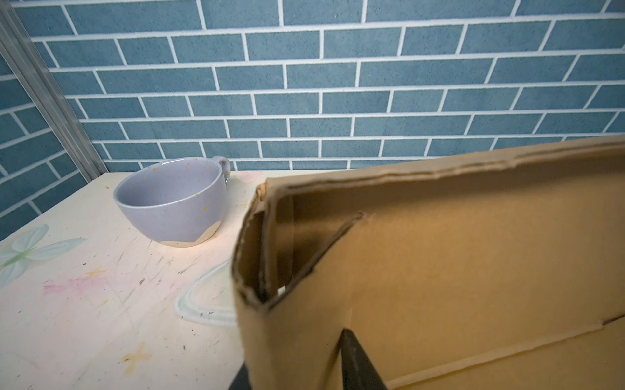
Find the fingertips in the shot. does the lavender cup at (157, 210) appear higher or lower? higher
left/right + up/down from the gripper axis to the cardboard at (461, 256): right: 0.070 m, up: 0.026 m
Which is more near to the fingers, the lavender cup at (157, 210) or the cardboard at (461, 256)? the cardboard
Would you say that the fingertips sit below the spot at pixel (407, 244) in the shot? yes
